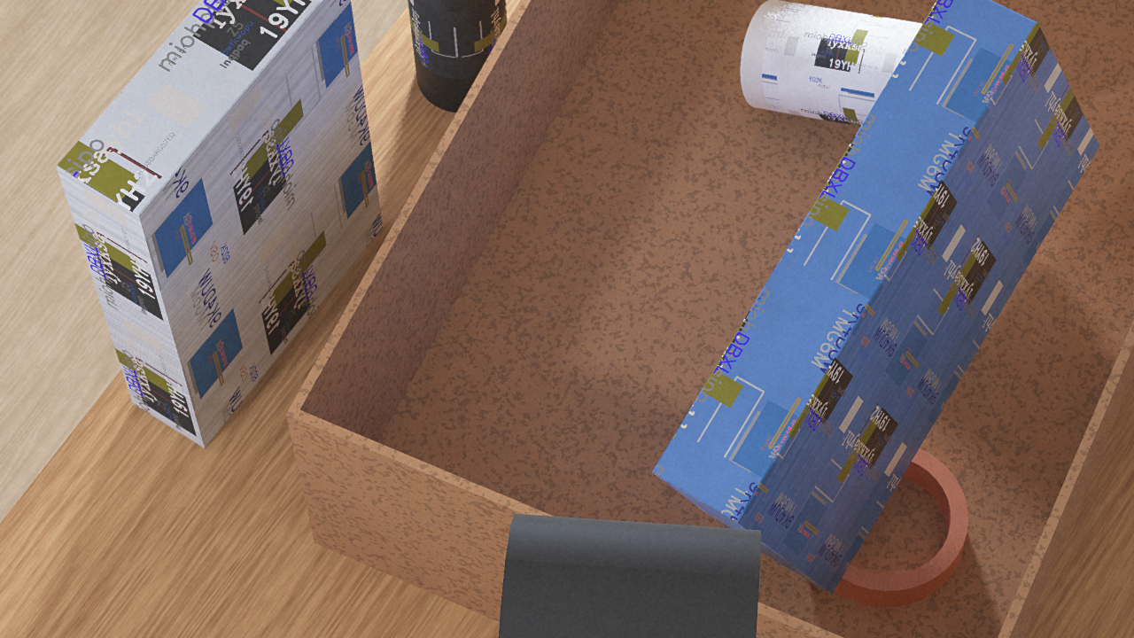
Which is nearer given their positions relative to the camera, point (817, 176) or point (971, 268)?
point (971, 268)

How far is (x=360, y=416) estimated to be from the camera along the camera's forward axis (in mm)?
1742

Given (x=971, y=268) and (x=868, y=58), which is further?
(x=868, y=58)

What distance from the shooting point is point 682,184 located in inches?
74.06

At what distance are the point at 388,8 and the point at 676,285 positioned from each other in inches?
45.52

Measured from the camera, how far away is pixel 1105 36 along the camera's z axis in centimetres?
192.8

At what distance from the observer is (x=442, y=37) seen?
183.8 cm

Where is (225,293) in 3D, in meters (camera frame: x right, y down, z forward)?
(-0.194, -0.014, 1.710)

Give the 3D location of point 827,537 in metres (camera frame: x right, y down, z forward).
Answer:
(0.145, 0.121, 1.671)

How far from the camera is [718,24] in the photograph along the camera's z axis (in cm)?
193.7

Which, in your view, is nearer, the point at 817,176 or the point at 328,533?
the point at 328,533

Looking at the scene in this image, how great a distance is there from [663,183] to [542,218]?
79mm

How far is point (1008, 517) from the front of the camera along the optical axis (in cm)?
177.0

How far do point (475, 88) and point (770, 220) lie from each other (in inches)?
9.54

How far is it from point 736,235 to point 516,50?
0.20 m

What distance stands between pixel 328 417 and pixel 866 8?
48.9 cm

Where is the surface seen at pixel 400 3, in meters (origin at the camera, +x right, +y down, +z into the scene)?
(-0.162, -0.308, 2.944)

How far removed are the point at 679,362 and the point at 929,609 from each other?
215 mm

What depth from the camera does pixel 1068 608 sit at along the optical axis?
5.727 feet

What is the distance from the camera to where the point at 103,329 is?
277.9 centimetres

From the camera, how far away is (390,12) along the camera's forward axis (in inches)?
115.73
